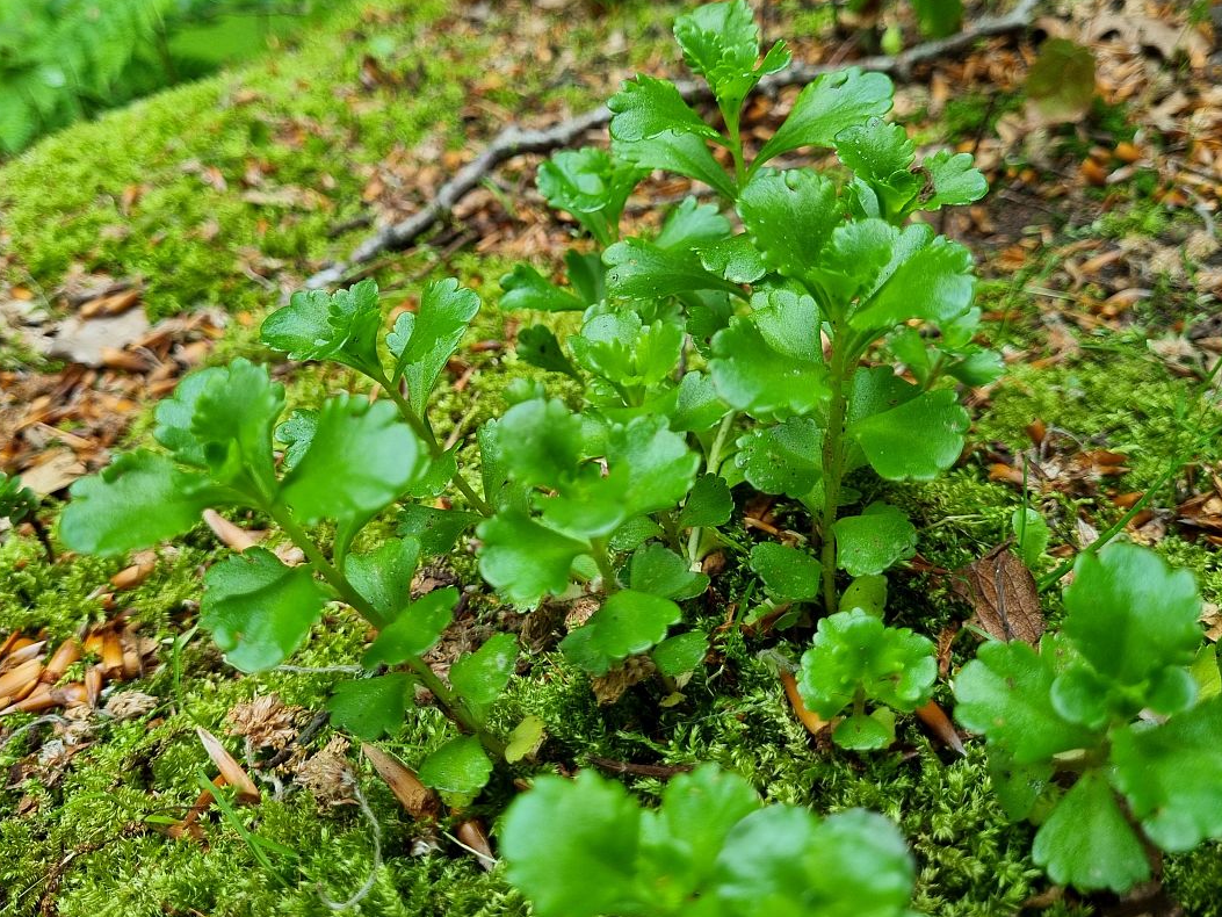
| width of the plant stem at <832, 469> | 3 millimetres |
| the dead leaf fragment at <1003, 597> est. width | 14 millimetres |
| the scalloped green leaf at <135, 505> grip opening | 15 millimetres |
| object length the phedimus hybridus plant at <633, 434> | 174 millimetres |
| the scalloped green leaf at <135, 505> size along longest axis | 27 millimetres |
